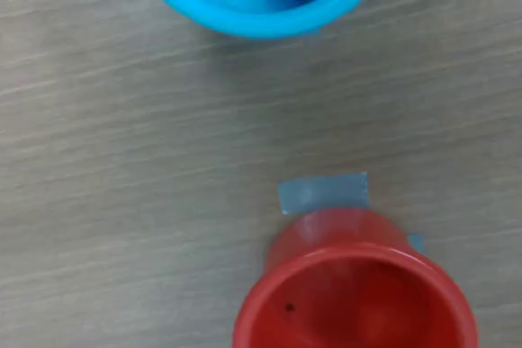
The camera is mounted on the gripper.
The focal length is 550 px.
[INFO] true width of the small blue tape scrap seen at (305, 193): 0.015 m
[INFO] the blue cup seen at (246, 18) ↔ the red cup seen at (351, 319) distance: 0.165 m
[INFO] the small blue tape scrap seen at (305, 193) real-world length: 0.044 m
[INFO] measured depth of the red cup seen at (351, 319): 0.282 m
